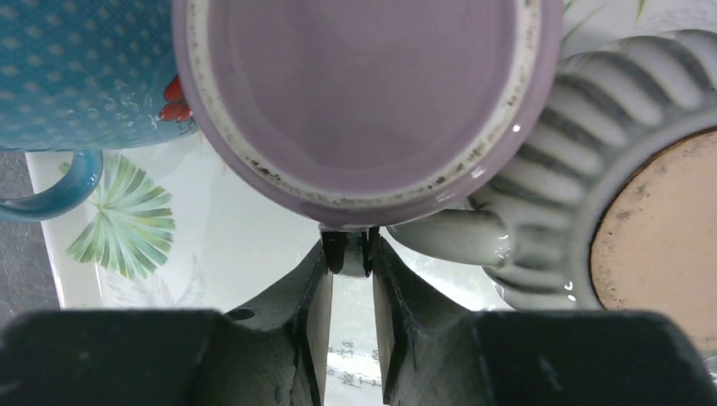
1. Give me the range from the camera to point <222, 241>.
190 millimeters from the camera.
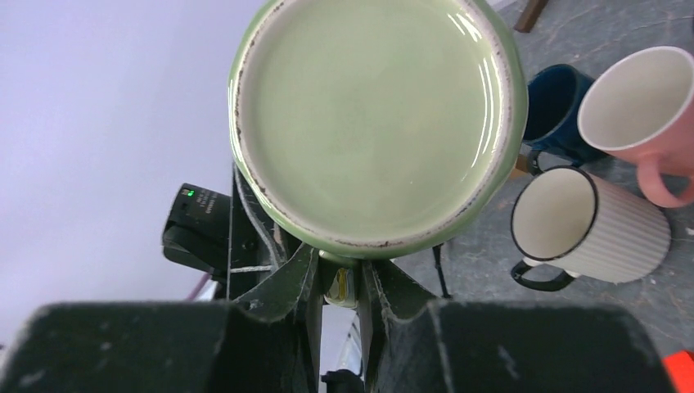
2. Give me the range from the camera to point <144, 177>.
703 millimeters from the camera.
